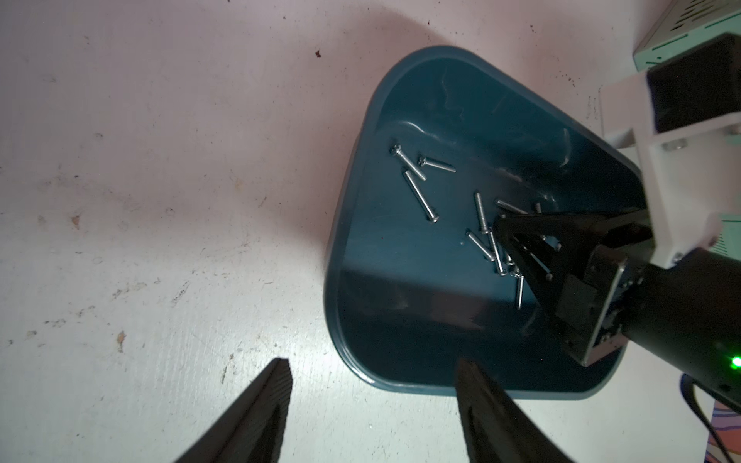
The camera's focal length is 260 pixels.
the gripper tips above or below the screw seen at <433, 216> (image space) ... Below
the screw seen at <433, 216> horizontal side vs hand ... Right
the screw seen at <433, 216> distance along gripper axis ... 11.8 centimeters
